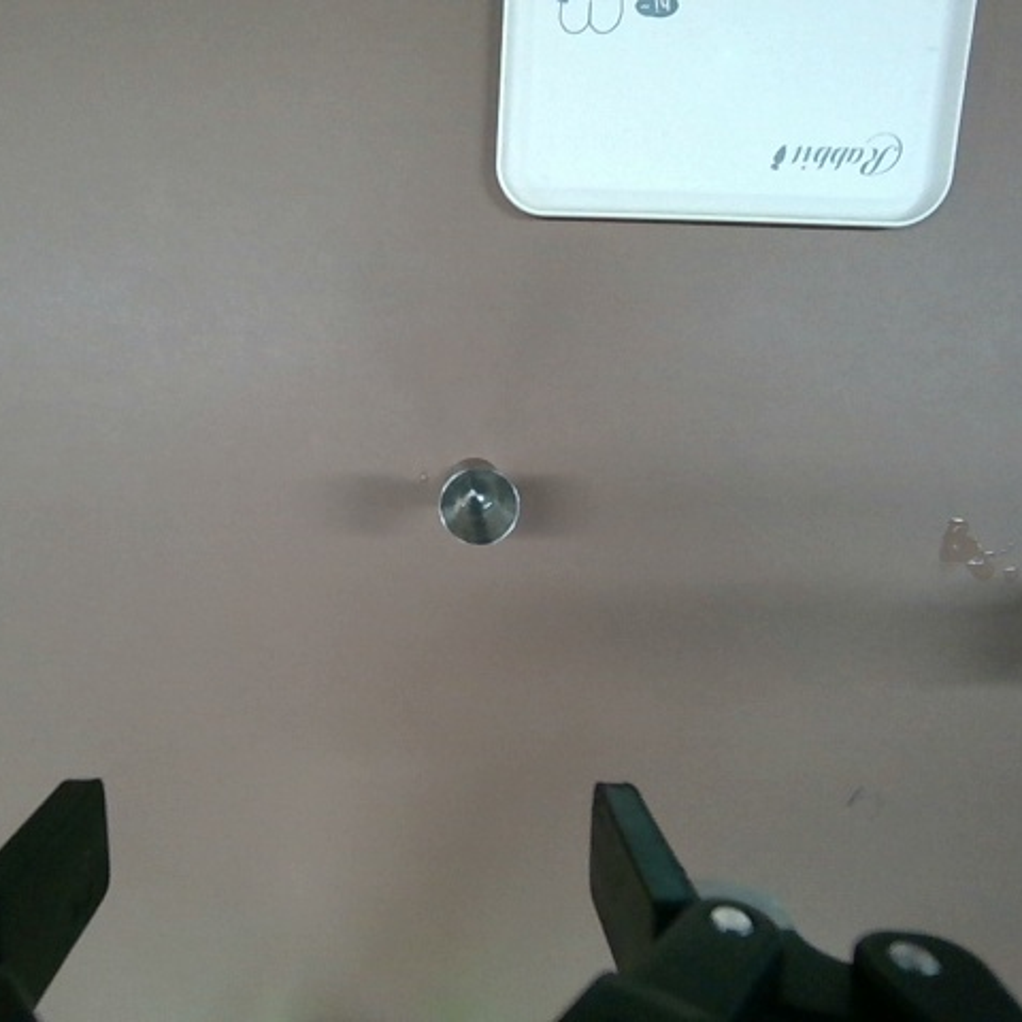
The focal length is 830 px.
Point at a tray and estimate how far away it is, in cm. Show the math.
Pixel: (729, 160)
Edges: (499, 113), (959, 113)
Size in the image = 959 - 499 = 460 px
Physical size: about 31.1 cm
Depth = focal length * physical size / size in the image = 830 * 31.1 / 460 = 56.1 cm
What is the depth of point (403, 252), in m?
0.582
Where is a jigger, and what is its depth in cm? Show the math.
Pixel: (477, 505)
Edges: (445, 481), (512, 529)
Size in the image = sqrt((512 - 445)^2 + (529 - 481)^2) = 82 px
Physical size: about 5.4 cm
Depth = focal length * physical size / size in the image = 830 * 5.4 / 82 = 54.7 cm
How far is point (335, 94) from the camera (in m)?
0.567
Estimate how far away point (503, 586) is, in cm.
61.7
